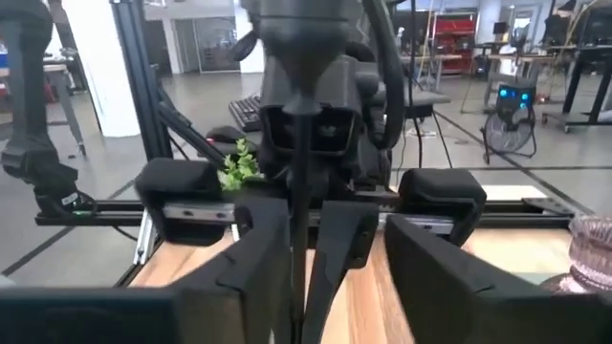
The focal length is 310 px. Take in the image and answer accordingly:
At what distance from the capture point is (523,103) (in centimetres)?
336.0

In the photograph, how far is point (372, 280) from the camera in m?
0.449

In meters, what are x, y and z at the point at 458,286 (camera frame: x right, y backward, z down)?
(0.031, -0.063, 0.023)

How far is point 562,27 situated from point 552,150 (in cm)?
191.7

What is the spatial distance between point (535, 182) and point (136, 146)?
400.5 centimetres

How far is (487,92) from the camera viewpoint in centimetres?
487.9

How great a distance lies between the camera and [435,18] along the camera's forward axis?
15.842 ft

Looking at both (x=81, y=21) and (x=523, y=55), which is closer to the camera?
(x=81, y=21)

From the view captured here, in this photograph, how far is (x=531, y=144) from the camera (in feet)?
10.513

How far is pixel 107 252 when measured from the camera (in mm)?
1873

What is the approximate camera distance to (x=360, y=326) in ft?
1.240

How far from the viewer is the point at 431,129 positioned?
399.0 centimetres

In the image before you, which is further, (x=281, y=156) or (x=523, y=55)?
(x=523, y=55)

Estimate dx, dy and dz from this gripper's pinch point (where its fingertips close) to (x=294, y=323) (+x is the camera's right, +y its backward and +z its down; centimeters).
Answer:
(-1.6, -3.2, 4.9)

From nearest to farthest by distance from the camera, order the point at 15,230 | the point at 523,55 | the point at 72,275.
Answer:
the point at 72,275 → the point at 15,230 → the point at 523,55

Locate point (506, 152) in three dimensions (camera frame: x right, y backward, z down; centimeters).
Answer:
(204.0, -316.4, -22.4)

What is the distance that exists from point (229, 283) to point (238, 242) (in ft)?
0.068

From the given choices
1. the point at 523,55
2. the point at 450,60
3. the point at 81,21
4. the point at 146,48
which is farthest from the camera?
the point at 450,60

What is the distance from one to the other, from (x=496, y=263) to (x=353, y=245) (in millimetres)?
425

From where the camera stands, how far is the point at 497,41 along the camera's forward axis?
4679 mm

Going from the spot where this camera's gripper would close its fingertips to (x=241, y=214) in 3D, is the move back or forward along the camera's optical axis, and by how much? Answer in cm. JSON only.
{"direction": "forward", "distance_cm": 4.2}

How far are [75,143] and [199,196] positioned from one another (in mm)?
4155

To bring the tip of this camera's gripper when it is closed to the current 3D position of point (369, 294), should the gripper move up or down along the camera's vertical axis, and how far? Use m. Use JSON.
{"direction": "down", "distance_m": 0.146}

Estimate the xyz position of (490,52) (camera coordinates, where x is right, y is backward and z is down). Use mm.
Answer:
(2834, -4779, -1888)

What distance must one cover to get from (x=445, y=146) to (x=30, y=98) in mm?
3359

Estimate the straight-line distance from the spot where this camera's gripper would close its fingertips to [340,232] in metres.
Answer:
0.049
